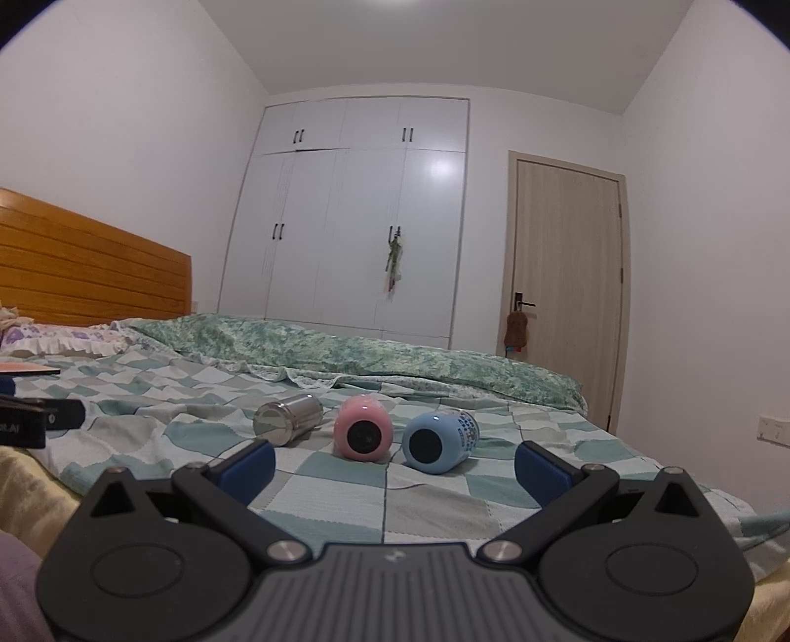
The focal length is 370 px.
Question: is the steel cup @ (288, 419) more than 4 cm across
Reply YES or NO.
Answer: YES

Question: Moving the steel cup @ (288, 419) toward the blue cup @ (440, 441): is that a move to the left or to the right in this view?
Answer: right

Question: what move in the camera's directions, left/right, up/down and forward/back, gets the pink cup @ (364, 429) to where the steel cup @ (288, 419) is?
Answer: left by 11.2 cm; up by 0.8 cm; forward by 2.1 cm

